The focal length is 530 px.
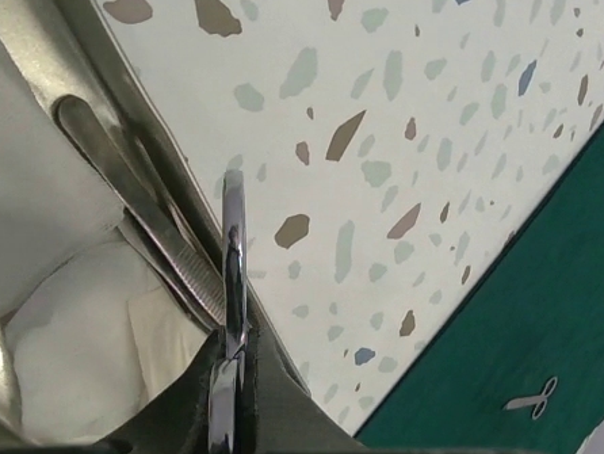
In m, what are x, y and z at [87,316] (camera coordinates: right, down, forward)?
(-0.069, 0.029, 0.164)

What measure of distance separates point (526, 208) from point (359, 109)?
0.661 ft

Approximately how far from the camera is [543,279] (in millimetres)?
438

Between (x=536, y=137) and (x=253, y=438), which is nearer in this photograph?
(x=253, y=438)

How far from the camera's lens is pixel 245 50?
176 mm

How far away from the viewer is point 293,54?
0.625 ft

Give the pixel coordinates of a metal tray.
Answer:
(122, 53)

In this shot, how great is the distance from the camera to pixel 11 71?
12.7 centimetres

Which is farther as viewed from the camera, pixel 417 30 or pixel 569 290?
pixel 569 290

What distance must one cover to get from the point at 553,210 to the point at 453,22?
209mm

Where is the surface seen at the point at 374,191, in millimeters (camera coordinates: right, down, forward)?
(33, -16, 250)

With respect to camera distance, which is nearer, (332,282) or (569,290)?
(332,282)

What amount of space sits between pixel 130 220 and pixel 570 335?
52.3 cm

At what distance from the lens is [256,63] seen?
0.594ft

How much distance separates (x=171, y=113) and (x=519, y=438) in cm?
54.2

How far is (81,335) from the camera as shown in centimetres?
16.5

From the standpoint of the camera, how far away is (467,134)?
28.8cm

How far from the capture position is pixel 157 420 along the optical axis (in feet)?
0.267
